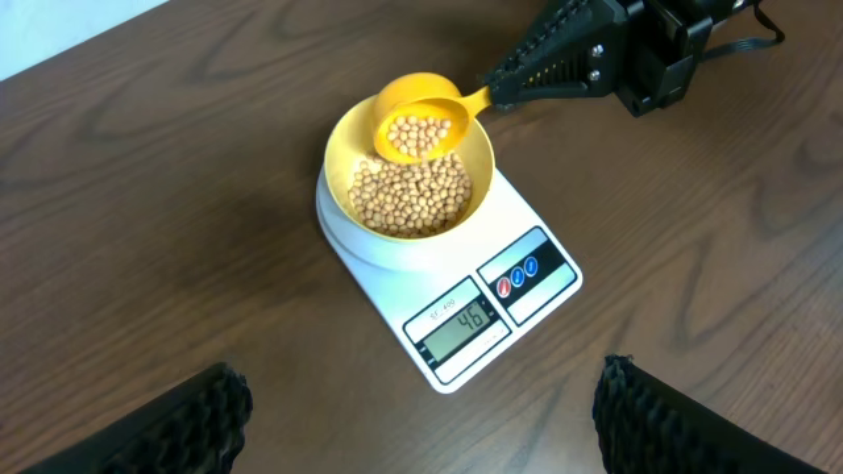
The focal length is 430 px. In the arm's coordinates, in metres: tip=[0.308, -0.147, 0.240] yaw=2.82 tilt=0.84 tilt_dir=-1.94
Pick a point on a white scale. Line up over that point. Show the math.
White scale: pixel (464, 289)
Spot straight below the gripper: (407, 404)
Offset right in the picture ≈ 0.042 m
Offset up in the picture ≈ 0.085 m
Picture right, in the arm's axes = (cos(yaw), sin(yaw)) = (cos(2.82), sin(2.82)) = (-0.949, 0.316)
Picture up, in the arm's axes = (-sin(yaw), cos(yaw)) = (-0.316, -0.949)
Move = offset right · picture right + offset up · picture up = 0.042 · (-0.949, 0.316) + 0.085 · (-0.316, -0.949) = (-0.067, -0.067) m
Goal = tip + move = (0.308, -0.147) + (-0.067, -0.067) = (0.241, -0.214) m
Distance to move = √((-0.067)² + (-0.067)²) = 0.095 m
Already lined up (within 0.02 m)? 0.095 ≥ 0.02, so no
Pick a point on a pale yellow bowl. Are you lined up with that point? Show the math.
Pale yellow bowl: pixel (349, 142)
Spot straight below the gripper: (407, 404)
Offset right in the picture ≈ -0.048 m
Offset up in the picture ≈ 0.180 m
Picture right, in the arm's axes = (cos(yaw), sin(yaw)) = (cos(2.82), sin(2.82)) = (-0.949, 0.316)
Picture up, in the arm's axes = (-sin(yaw), cos(yaw)) = (-0.316, -0.949)
Move = offset right · picture right + offset up · picture up = -0.048 · (-0.949, 0.316) + 0.180 · (-0.316, -0.949) = (-0.011, -0.186) m
Goal = tip + move = (0.308, -0.147) + (-0.011, -0.186) = (0.297, -0.333) m
Distance to move = √((-0.011)² + (-0.186)²) = 0.186 m
Lined up (within 0.02 m)? 0.186 ≥ 0.02, so no
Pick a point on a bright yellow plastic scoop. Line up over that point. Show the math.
Bright yellow plastic scoop: pixel (423, 96)
Spot straight below the gripper: (407, 404)
Offset right in the picture ≈ 0.004 m
Offset up in the picture ≈ 0.179 m
Picture right, in the arm's axes = (cos(yaw), sin(yaw)) = (cos(2.82), sin(2.82)) = (-0.949, 0.316)
Picture up, in the arm's axes = (-sin(yaw), cos(yaw)) = (-0.316, -0.949)
Move = offset right · picture right + offset up · picture up = 0.004 · (-0.949, 0.316) + 0.179 · (-0.316, -0.949) = (-0.060, -0.169) m
Goal = tip + move = (0.308, -0.147) + (-0.060, -0.169) = (0.248, -0.316) m
Distance to move = √((-0.060)² + (-0.169)²) = 0.179 m
Already lined up (within 0.02 m)? 0.179 ≥ 0.02, so no
